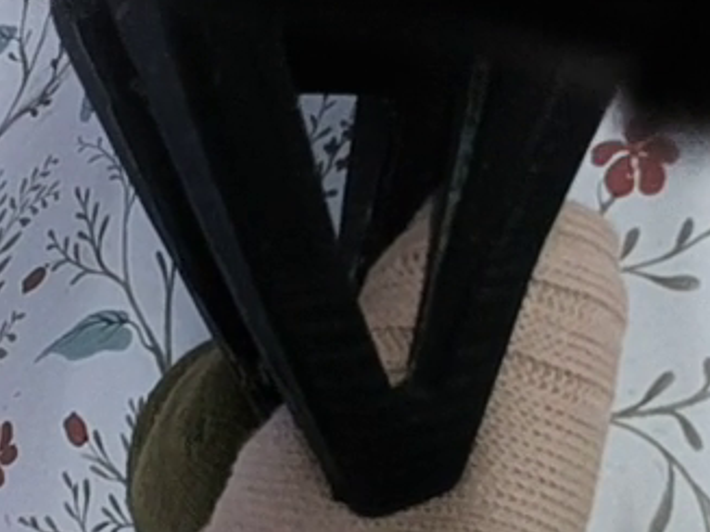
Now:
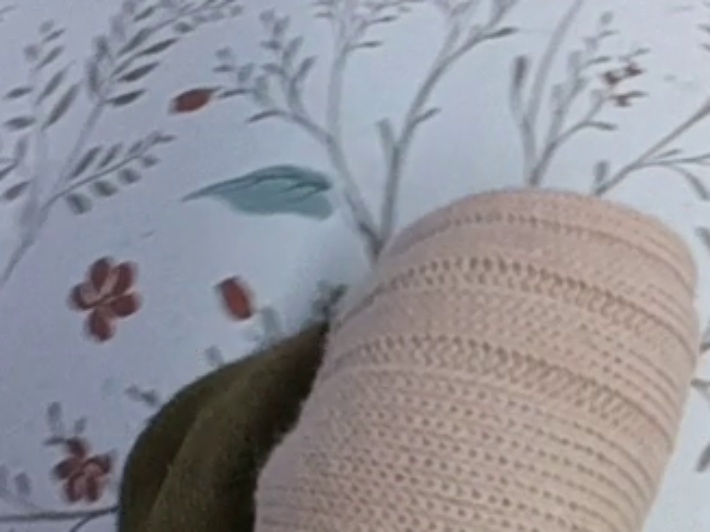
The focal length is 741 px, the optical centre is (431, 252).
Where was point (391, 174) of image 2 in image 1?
[168, 296]
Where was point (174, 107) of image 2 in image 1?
[24, 288]
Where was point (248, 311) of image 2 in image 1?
[85, 437]
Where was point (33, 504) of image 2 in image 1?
out of view
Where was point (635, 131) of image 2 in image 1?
hidden
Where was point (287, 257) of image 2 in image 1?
[104, 386]
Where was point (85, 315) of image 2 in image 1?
out of view
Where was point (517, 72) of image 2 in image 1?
hidden
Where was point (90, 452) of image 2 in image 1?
out of view
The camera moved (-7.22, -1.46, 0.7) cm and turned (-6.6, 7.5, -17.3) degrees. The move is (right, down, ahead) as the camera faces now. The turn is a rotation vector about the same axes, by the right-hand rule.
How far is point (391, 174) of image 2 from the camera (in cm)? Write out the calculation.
Match in image 1: (168, 296)
Lens distortion: too large to triangulate
Estimated depth ~ 14.9 cm
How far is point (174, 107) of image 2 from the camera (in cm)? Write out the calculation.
Match in image 1: (24, 288)
Lens distortion: too large to triangulate
Estimated depth ~ 15.9 cm
